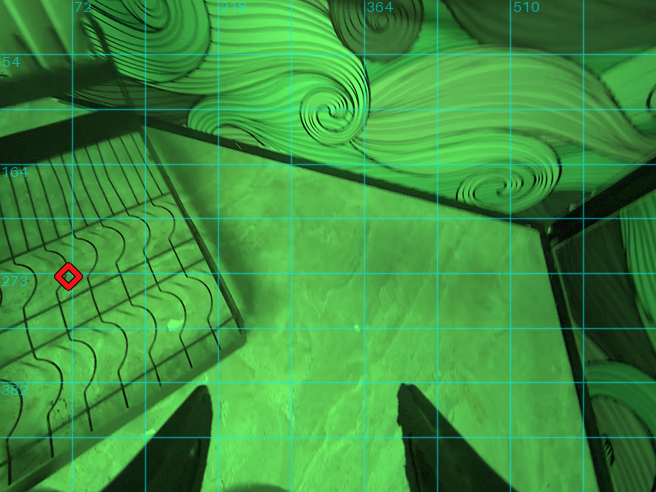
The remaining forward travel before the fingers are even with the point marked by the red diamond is 0.248 m.
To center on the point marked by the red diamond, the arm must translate left.
